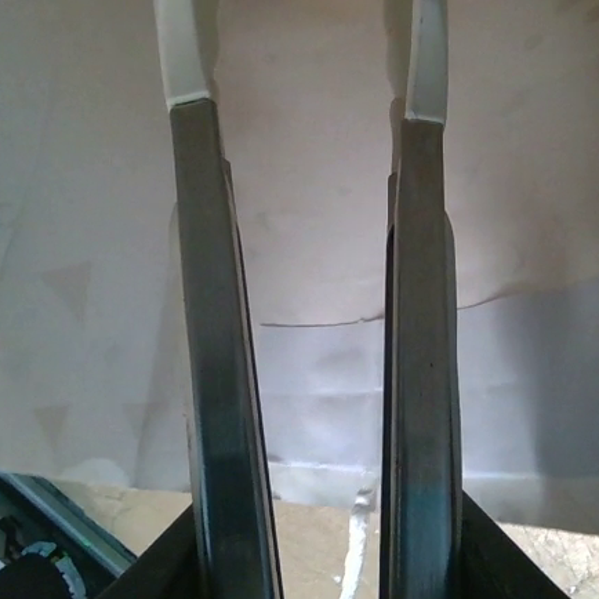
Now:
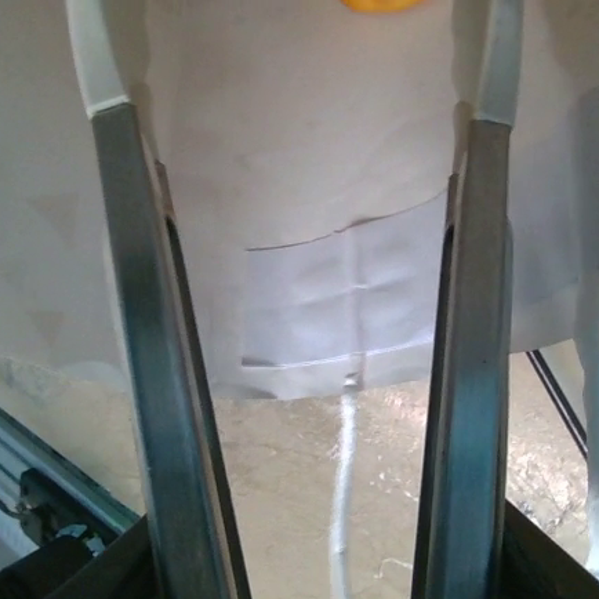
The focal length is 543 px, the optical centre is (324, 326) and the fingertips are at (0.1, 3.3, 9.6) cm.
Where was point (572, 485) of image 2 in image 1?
[592, 555]
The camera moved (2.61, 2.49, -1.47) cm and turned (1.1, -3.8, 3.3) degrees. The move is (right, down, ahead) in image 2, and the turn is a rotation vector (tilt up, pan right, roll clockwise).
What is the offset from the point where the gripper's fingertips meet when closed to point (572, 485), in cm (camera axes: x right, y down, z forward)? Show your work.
Same point in image 1: (592, 555)
Lens distortion: small
Without the rotation = (592, 555) rotated by (-1.1, 3.8, -3.3) degrees = (655, 559)
Disparity in x = 655 - 572 = 83 px
Pixels from centre = 655 - 324 = 331 px
Depth = (focal length * move right - pixels from centre * move ahead) / disparity = (543 * 2.61 - 331 * (-1.47)) / 83 = (1417.23 - (-486.57)) / 83 = 1903.8 / 83 = 22.9 cm
Right of the camera = (x - centre x) * depth / focal length = (572 - 324) * 22.9 / 543 = 10.5 cm
Down from the camera = (y - centre y) * depth / focal length = (485 - 326) * 22.9 / 543 = 6.7 cm
Offset = (right, down, depth) - fingertips = (10.5, 6.7, 22.9) - (0.1, 3.3, 9.6) = (10.4, 3.4, 13.3) cm
Between the fingers? no
